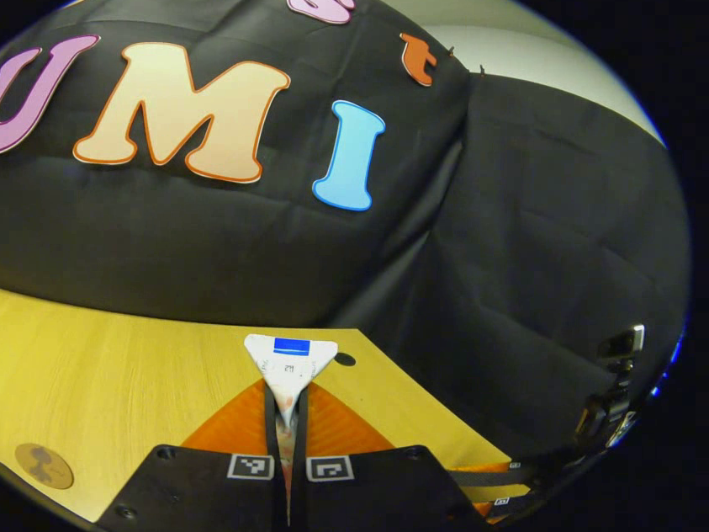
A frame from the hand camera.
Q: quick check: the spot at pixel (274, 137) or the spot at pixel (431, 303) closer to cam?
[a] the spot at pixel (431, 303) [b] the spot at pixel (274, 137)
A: [b] the spot at pixel (274, 137)
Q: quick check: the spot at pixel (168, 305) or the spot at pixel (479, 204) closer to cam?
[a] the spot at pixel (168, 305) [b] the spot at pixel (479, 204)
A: [a] the spot at pixel (168, 305)
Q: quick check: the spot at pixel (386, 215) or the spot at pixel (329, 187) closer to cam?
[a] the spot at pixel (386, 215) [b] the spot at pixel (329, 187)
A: [b] the spot at pixel (329, 187)
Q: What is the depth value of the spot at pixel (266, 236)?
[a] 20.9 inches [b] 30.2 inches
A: [a] 20.9 inches
